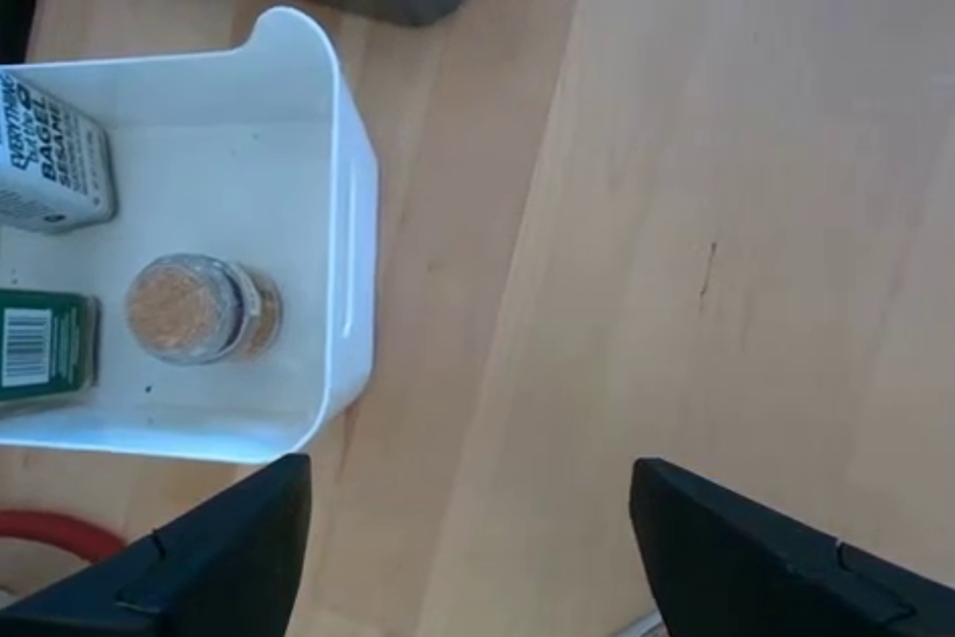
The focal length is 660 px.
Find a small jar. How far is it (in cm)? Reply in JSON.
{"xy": [203, 304], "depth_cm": 22.2}
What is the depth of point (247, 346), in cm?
25.4
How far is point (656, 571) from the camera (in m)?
0.096
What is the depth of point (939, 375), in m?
0.238
